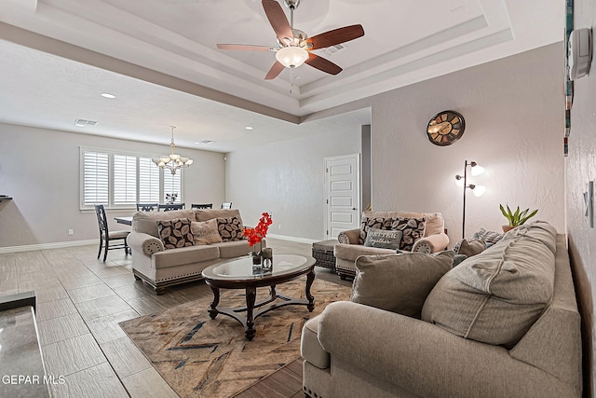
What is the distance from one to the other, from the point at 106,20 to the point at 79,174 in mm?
5147

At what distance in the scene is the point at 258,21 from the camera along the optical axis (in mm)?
3377

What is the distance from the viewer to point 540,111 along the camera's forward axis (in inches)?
136

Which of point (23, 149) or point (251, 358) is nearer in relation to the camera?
point (251, 358)

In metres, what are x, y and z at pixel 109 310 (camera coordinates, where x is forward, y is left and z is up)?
(2.89, 1.94, -1.15)

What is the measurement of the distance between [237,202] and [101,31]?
6.72 metres

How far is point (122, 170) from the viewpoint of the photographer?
7.61 meters

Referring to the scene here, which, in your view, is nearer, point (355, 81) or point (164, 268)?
point (164, 268)

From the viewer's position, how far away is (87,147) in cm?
700

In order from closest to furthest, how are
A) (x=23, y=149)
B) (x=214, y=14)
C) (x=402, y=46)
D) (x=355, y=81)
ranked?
(x=214, y=14), (x=402, y=46), (x=355, y=81), (x=23, y=149)

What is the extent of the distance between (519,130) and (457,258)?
308cm

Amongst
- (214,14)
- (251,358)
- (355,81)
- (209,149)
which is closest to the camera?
(251,358)

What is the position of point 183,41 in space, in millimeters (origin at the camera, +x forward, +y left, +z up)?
(3777, 1538, 2122)

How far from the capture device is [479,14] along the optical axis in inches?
130

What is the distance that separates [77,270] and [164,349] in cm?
339

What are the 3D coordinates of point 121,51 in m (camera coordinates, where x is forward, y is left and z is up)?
(3.52, 2.22, 1.85)

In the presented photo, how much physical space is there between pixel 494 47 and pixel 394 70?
1.28 m

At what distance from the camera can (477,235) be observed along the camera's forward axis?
2904 millimetres

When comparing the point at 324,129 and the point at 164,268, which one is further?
the point at 324,129

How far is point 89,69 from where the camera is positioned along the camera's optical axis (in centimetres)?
357

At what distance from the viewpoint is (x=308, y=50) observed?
9.26 ft

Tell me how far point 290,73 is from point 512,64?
316 cm

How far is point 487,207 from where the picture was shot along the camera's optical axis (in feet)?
12.7
